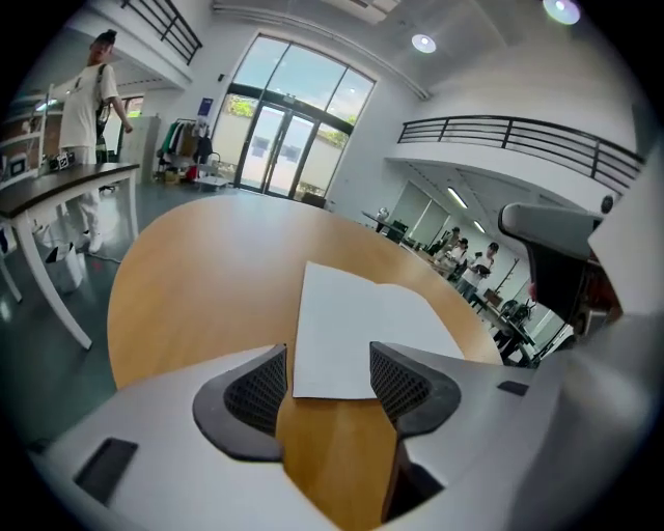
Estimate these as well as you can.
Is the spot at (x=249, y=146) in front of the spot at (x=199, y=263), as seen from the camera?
no
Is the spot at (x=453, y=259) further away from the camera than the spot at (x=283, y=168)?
no
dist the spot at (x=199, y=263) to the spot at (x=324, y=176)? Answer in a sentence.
I get 452cm.
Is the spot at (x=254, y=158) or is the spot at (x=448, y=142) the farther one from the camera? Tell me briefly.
Probably the spot at (x=254, y=158).
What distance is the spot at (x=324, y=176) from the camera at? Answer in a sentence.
It's about 393cm away.
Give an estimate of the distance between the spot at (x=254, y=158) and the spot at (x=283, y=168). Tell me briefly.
Looks like 79cm.
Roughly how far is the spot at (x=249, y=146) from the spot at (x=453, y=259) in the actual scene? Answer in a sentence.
They're about 544cm apart.
